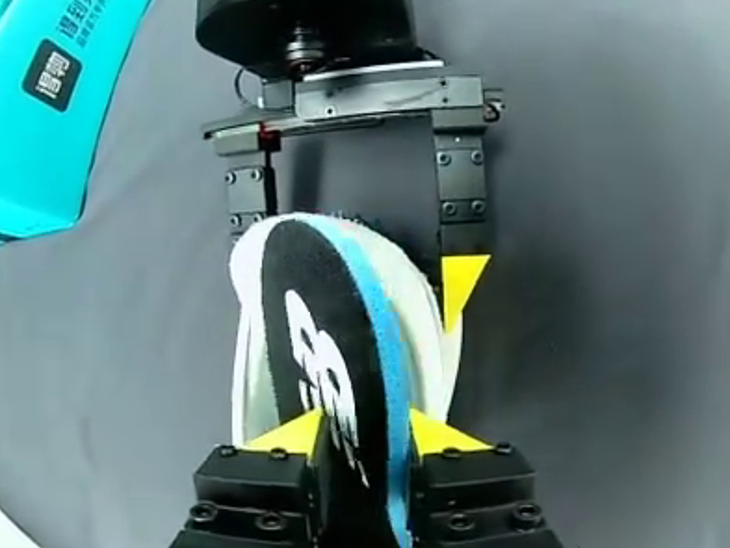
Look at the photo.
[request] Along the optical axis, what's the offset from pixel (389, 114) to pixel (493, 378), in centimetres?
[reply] approx. 4.0cm
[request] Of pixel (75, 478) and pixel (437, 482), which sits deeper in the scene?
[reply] pixel (75, 478)
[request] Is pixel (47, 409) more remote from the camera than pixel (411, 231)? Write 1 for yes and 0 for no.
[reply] 1
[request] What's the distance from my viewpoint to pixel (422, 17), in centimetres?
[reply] approx. 23.1cm
